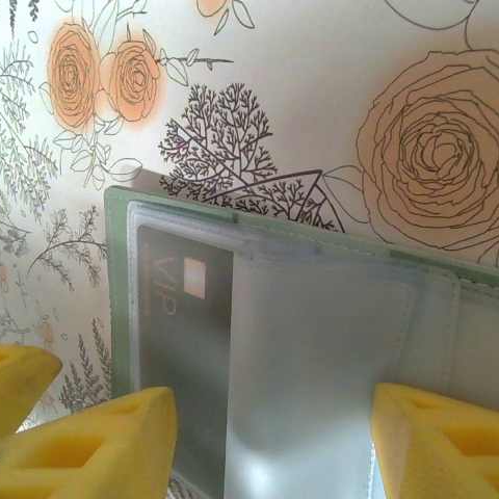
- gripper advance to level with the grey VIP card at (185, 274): 3.5cm
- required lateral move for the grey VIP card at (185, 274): left
